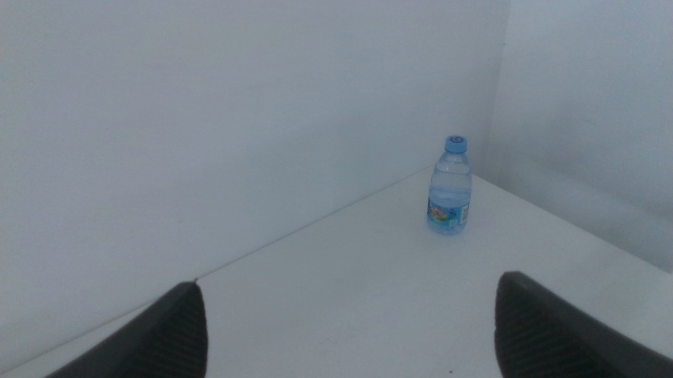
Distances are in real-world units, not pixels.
How much distance lies between the spot at (485,357) and the spot at (423,305), point to point? ~10.5 cm
Out of the spot at (625,131) and the spot at (423,305), which one is the farther away? The more distant is the spot at (625,131).
How far is the spot at (123,69) from where the picture was taken? Roughly 50.8 cm.
Let me know whether the spot at (594,100) is farther from the camera than 30 cm. True or false? True
Between the spot at (485,357) and the spot at (582,68), which is at greater depth? The spot at (582,68) is further.
Give the depth of the spot at (572,44) relative to the camera. 81.1 cm or so.
